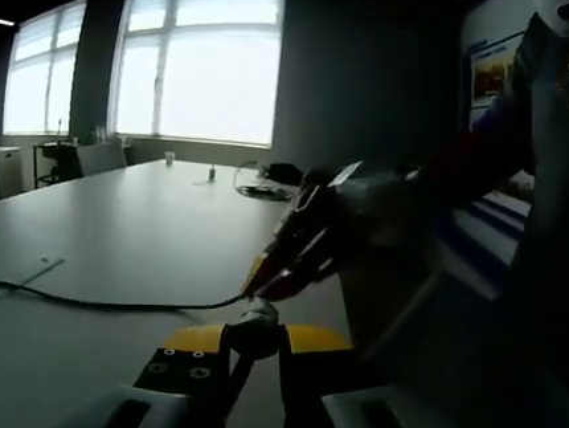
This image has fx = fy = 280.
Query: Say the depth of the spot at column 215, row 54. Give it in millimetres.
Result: 2258 millimetres
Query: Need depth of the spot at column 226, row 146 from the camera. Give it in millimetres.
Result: 2418 millimetres
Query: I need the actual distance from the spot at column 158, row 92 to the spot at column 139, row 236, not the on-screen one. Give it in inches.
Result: 92.4 inches
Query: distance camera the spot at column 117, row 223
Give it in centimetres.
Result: 69.9 centimetres
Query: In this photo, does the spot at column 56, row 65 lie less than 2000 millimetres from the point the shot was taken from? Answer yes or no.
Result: no
